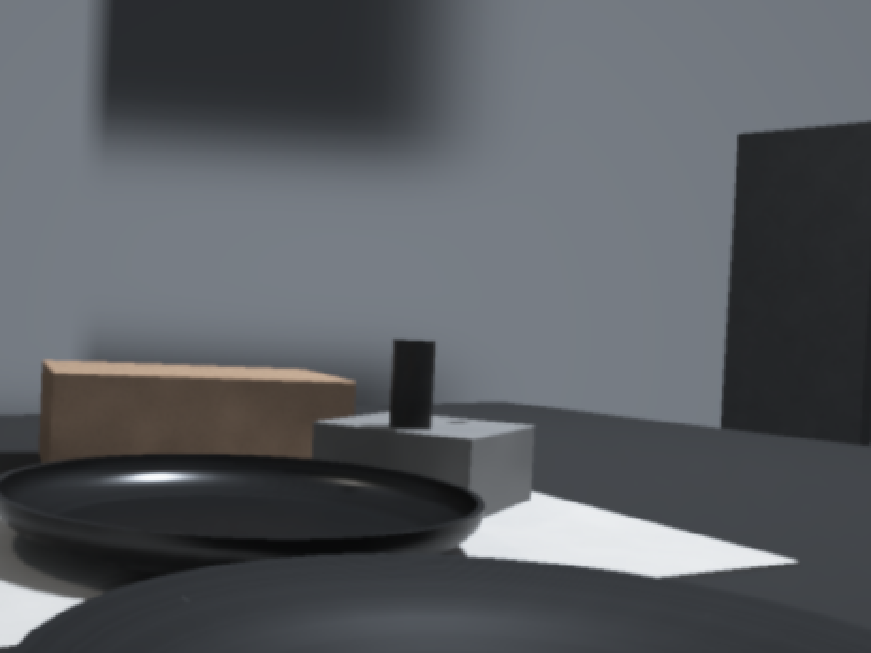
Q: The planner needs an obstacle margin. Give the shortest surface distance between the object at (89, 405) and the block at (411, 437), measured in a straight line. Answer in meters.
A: 0.023
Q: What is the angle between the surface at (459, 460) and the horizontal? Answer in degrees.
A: 90
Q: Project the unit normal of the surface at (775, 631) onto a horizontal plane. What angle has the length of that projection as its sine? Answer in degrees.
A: 23
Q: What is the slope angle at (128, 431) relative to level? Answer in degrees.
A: 90
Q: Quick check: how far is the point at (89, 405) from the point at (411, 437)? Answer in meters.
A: 0.202
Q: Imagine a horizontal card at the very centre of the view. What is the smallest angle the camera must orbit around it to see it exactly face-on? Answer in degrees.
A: 90
